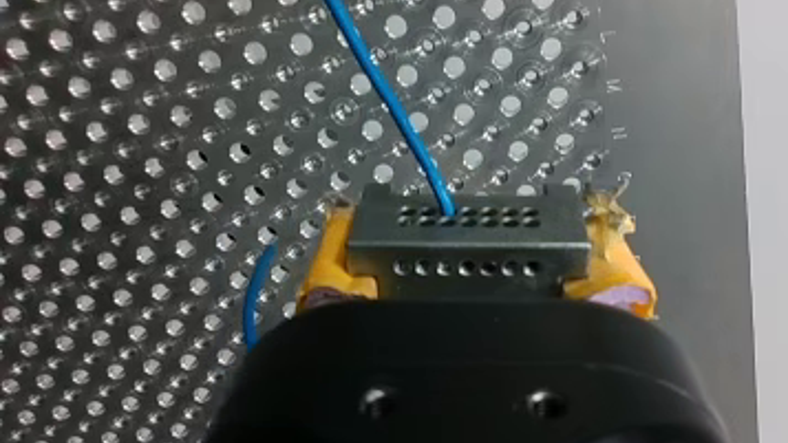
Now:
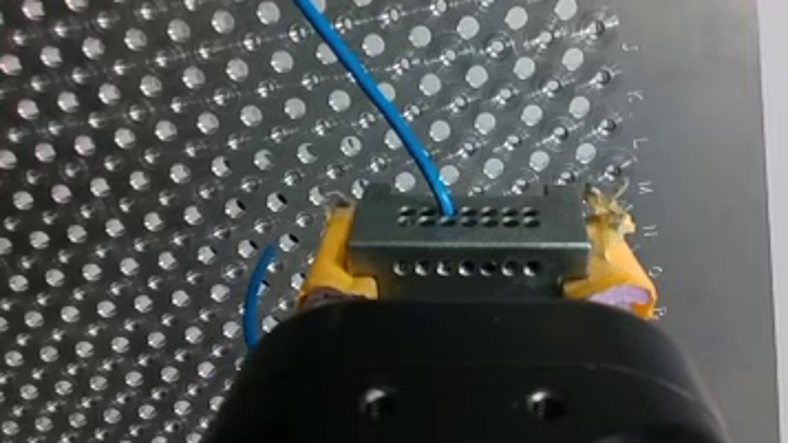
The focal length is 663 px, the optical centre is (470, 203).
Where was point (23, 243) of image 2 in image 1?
out of view
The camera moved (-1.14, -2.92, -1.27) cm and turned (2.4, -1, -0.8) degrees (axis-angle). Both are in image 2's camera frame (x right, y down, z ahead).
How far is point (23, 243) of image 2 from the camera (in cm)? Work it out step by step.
In image 1: out of view, so can't triangulate
Depth by eye: about 30.9 cm
